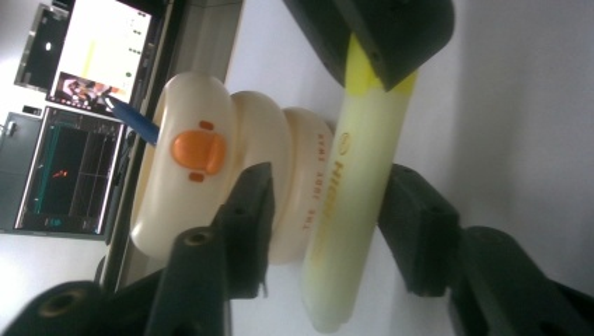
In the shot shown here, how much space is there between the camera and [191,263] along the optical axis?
61 mm

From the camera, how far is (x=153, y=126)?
186 mm

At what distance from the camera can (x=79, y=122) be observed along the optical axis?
4.793 ft

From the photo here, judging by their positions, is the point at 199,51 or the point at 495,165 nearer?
the point at 495,165

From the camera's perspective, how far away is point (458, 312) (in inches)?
2.60

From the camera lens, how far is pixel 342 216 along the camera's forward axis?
0.098 metres

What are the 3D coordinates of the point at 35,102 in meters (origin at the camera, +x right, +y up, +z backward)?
(-1.263, 0.316, -1.454)

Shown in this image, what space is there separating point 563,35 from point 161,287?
135mm

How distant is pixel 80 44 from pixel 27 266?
4.772 feet

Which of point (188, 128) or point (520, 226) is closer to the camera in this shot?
point (520, 226)

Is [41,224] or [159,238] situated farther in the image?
[41,224]

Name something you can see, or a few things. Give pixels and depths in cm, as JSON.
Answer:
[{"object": "yellow highlighter", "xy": [353, 189], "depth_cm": 9.6}]

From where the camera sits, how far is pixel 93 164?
4.850ft

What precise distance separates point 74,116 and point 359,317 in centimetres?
173.9

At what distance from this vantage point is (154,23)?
156.2 cm

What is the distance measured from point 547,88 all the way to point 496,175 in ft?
0.104

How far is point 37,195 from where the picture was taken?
1.378 m

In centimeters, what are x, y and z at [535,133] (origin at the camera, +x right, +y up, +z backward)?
(7.8, 1.1, -9.9)
